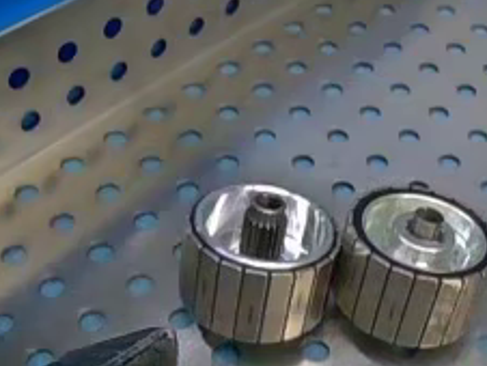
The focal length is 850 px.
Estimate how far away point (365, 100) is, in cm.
25.5
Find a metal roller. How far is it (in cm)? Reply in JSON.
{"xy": [416, 263], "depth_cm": 19.1}
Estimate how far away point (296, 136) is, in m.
0.244
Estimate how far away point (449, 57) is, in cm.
27.1
